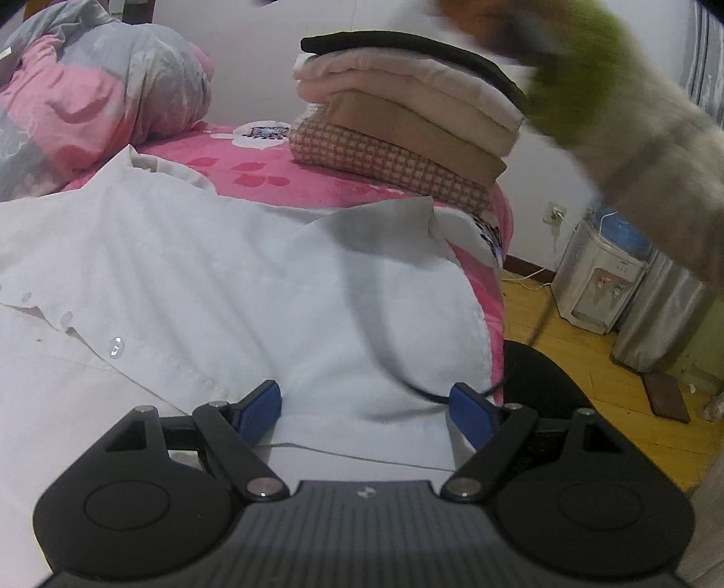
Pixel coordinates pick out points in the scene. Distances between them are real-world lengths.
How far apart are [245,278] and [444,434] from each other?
15.4 cm

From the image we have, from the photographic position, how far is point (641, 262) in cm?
96.5

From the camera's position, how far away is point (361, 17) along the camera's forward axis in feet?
3.146

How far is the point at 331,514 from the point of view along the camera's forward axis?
53mm

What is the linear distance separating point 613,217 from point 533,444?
1.283 metres

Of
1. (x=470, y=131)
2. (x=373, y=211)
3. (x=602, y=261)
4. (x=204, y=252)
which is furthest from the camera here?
(x=602, y=261)

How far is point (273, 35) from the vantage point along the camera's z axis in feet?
3.463

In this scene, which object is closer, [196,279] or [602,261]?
[196,279]

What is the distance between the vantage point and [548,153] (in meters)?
1.072

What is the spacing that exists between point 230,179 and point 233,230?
17.5 centimetres

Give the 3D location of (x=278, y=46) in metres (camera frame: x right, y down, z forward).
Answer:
(-0.367, -1.108, 1.084)

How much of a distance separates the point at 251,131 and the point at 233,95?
3.096 feet

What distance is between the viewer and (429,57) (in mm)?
293

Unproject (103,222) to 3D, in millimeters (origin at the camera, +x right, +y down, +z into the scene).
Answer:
(-251, -80, 245)

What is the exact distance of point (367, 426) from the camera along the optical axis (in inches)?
5.76

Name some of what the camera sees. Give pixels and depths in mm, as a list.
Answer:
- white shirt (181, 272): 208 mm

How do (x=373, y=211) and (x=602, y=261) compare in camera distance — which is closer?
(x=373, y=211)

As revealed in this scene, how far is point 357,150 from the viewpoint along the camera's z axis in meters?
0.419
